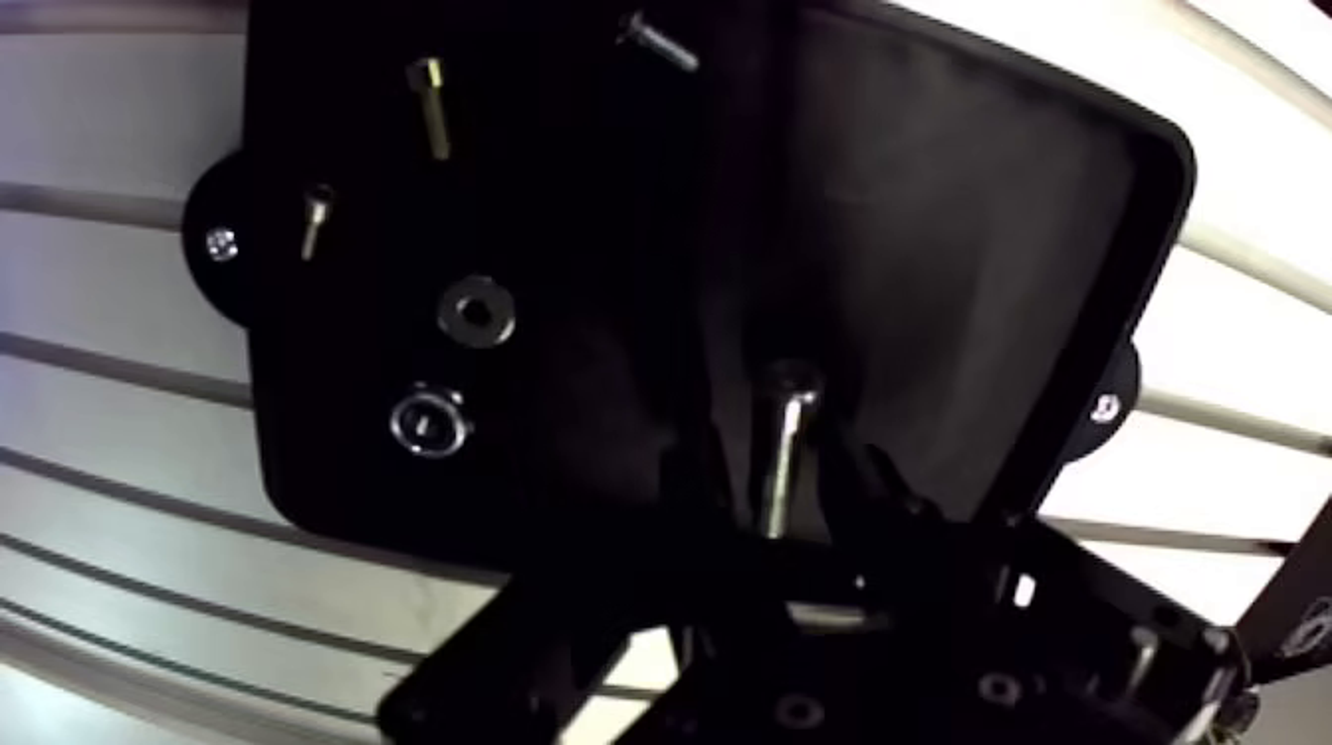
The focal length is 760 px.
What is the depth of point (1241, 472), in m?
0.20
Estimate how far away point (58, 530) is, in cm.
21.8
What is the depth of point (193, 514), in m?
0.21
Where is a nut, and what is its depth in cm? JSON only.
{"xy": [476, 312], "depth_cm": 16.5}
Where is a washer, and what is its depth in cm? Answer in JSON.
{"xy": [427, 421], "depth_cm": 17.5}
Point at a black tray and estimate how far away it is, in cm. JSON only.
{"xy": [952, 258], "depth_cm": 15.8}
